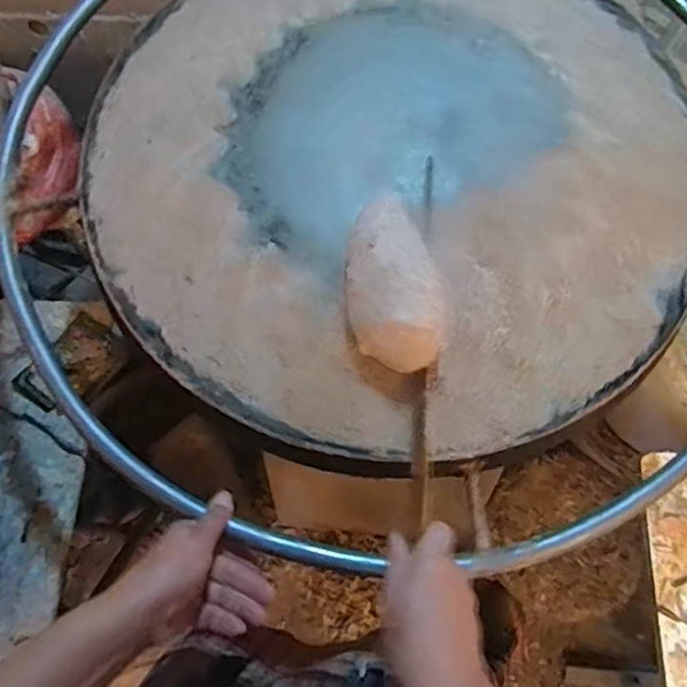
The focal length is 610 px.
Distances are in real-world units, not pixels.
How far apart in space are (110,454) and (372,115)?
1.374 feet

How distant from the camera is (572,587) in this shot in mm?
1073

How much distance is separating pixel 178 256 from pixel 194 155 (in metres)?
0.114

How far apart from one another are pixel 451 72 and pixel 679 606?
2.029 ft

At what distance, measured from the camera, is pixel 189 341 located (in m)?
0.563

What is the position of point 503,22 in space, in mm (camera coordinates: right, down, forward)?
(183, -368, 663)

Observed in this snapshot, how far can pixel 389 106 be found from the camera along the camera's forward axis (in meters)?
0.634

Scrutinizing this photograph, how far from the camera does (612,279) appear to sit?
0.566 meters

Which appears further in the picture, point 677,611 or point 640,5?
point 640,5

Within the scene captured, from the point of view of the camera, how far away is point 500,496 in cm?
110.2

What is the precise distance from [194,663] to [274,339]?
32.3cm

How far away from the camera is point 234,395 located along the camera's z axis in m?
0.549

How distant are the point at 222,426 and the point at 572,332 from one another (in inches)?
34.42

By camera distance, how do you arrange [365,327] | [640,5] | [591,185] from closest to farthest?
[365,327]
[591,185]
[640,5]

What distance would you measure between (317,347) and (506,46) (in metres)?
0.407

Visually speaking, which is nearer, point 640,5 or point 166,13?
point 166,13

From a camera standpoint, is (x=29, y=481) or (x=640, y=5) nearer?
(x=29, y=481)

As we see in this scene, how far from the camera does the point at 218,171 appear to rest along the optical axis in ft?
2.020

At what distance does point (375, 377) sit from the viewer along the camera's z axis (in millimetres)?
539

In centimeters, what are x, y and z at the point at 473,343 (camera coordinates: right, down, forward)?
(11.9, -0.1, 55.0)

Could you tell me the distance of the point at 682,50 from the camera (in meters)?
0.870

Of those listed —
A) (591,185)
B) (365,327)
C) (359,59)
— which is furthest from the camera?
(359,59)

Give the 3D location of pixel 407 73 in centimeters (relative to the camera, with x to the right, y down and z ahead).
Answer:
(7.1, -29.7, 64.8)
